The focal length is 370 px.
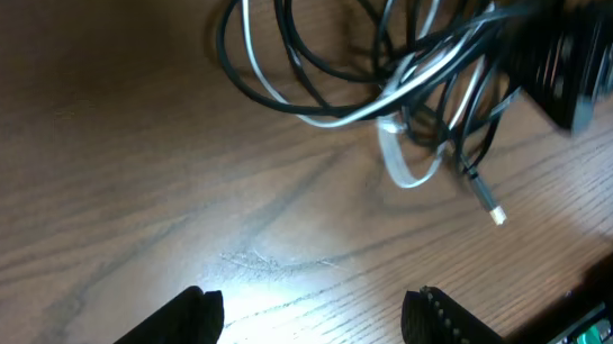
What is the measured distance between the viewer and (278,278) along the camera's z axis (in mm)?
236

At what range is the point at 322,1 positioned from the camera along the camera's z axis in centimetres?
24.1

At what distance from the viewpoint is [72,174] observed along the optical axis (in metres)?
0.201

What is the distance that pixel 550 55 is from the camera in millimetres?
192

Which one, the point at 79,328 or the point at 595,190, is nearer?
the point at 79,328

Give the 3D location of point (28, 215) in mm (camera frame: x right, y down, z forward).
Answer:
(-148, 23, 196)

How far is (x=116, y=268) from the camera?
0.684 feet

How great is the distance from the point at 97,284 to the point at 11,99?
0.356ft

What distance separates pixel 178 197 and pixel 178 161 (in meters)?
0.021

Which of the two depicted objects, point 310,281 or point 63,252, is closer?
point 63,252

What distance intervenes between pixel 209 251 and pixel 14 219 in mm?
103

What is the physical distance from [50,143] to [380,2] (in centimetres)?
22.2

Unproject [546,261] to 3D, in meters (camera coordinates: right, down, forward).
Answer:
(0.205, 0.076, 0.304)

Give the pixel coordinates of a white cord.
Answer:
[396, 169]

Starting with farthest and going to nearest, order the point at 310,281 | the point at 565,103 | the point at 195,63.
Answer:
the point at 310,281 > the point at 195,63 > the point at 565,103

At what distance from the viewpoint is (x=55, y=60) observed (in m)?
0.198

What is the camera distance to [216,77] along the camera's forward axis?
22.3cm

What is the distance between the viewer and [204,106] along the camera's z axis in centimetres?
22.1
